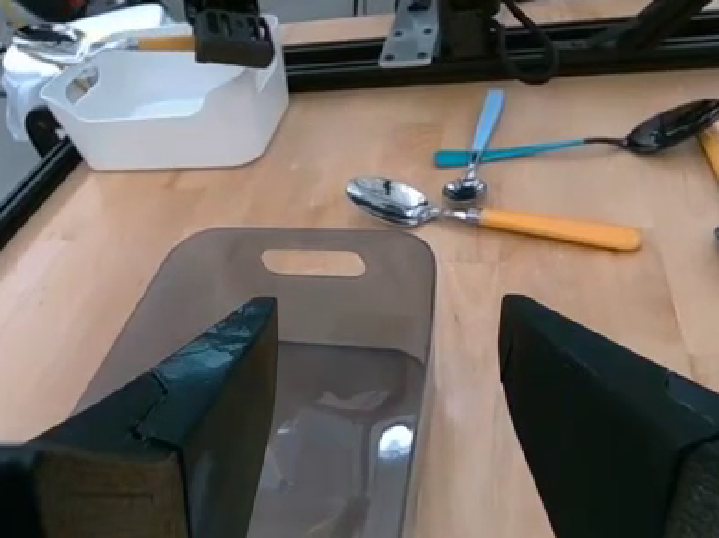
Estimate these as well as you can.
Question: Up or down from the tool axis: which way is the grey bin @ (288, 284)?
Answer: Down

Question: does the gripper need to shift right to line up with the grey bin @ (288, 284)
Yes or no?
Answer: No

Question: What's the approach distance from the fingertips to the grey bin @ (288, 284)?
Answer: Approx. 201 millimetres

